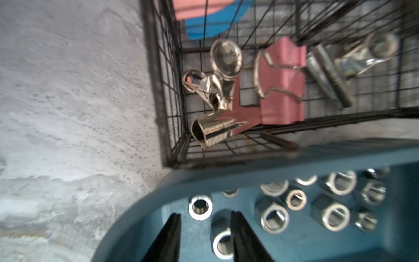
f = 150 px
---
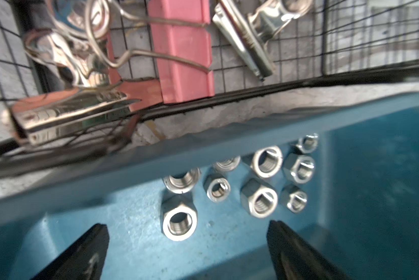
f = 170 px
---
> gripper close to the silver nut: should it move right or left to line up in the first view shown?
Right
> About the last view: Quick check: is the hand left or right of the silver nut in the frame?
Left
